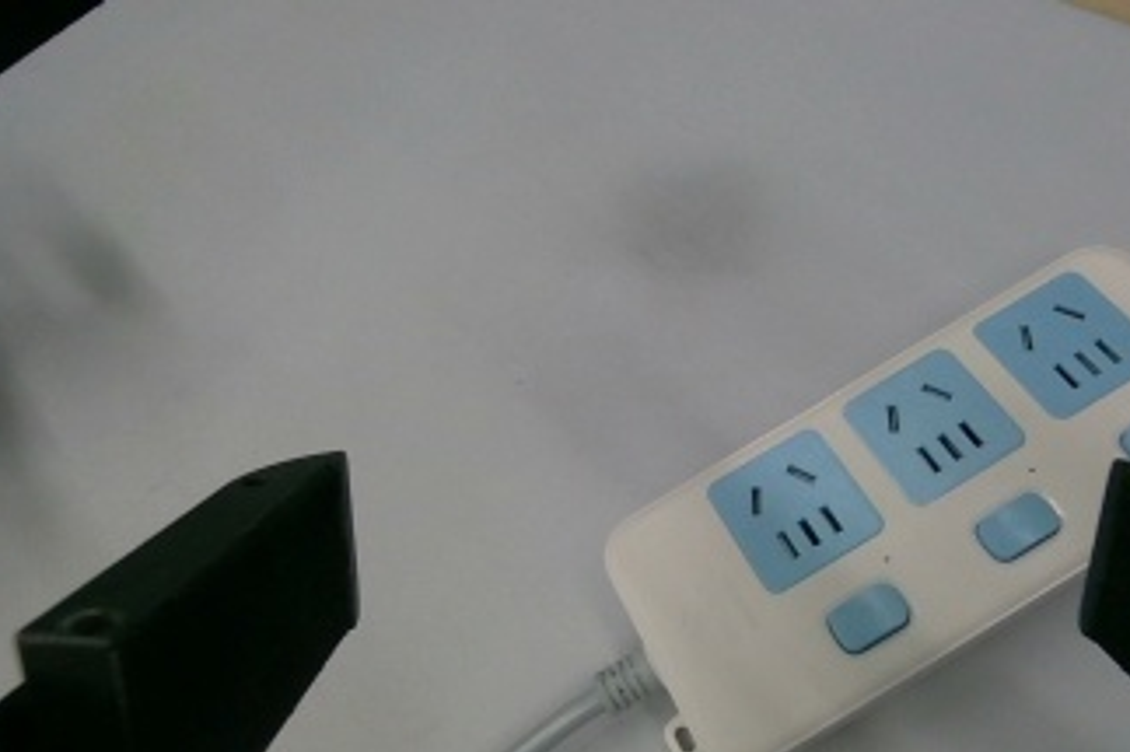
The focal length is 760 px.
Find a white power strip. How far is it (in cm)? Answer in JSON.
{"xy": [893, 519], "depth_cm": 18.8}
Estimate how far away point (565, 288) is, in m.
0.278
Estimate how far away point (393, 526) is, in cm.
25.2
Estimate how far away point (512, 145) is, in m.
0.318
